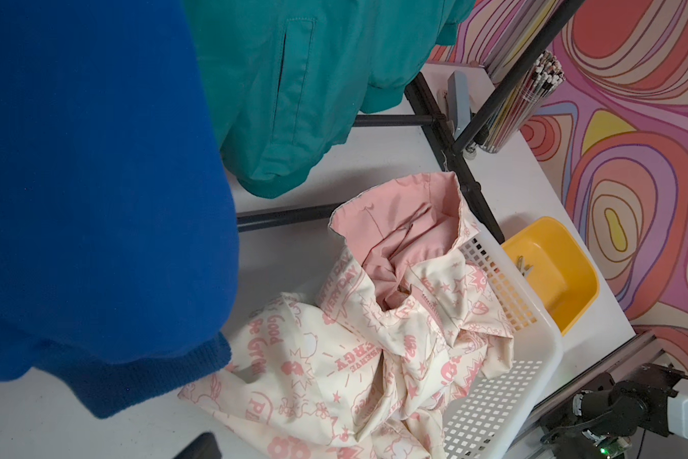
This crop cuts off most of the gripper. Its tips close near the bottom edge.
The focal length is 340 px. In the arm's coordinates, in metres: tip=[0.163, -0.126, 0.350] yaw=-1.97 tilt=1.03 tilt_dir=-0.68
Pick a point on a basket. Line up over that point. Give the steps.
Basket: at (491, 412)
Where the gripper would land: (269, 457)
Error right in the image ≈ 0.266 m
Error up in the image ≈ 0.046 m
Image right, in the arm's axes = (cos(yaw), sin(yaw)) = (cos(-1.97), sin(-1.97)) = (-0.389, -0.921)
Image up, in the arm's axes = (-sin(yaw), cos(yaw)) = (0.921, -0.389)
Move = error right × image right + error up × image up = 0.266 × (-0.389, -0.921) + 0.046 × (0.921, -0.389) = (-0.061, -0.263) m
New position = tip + move = (0.163, -0.126) + (-0.061, -0.263) = (0.102, -0.389) m
Distance to move = √((-0.061)² + (-0.263)²) = 0.270 m
Lined up before moving (within 0.02 m)? 0.270 ≥ 0.02, so no
